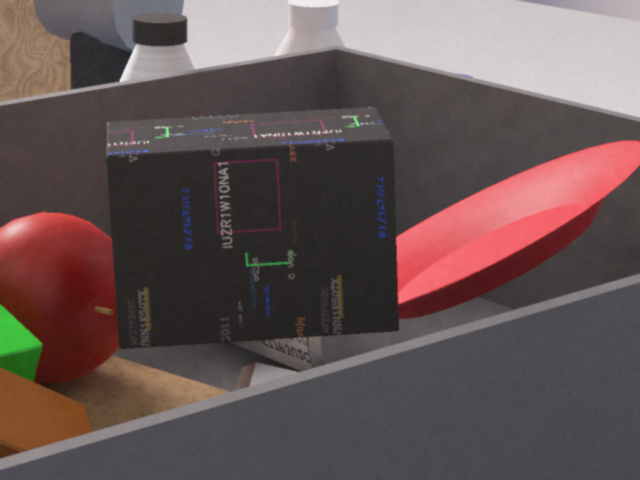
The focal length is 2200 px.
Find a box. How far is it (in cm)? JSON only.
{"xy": [253, 227], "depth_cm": 88.6}
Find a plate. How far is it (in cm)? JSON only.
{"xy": [506, 228], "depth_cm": 102.8}
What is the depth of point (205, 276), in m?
0.889
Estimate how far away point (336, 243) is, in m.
0.891
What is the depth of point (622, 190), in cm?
109.6
